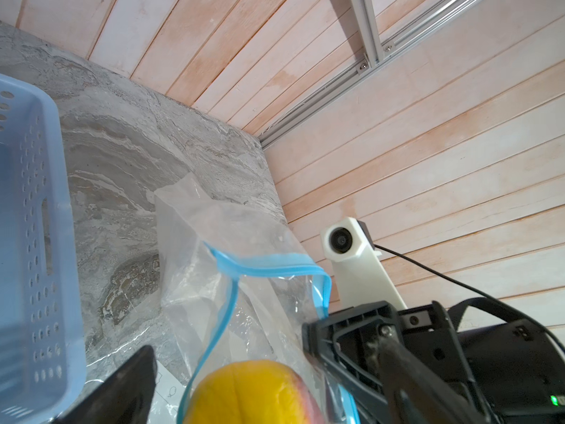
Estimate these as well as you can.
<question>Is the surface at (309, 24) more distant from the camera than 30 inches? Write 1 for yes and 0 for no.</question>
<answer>0</answer>
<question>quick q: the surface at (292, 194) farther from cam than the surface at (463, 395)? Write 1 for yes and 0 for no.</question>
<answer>1</answer>
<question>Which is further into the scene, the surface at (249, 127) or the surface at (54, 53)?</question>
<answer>surface at (249, 127)</answer>
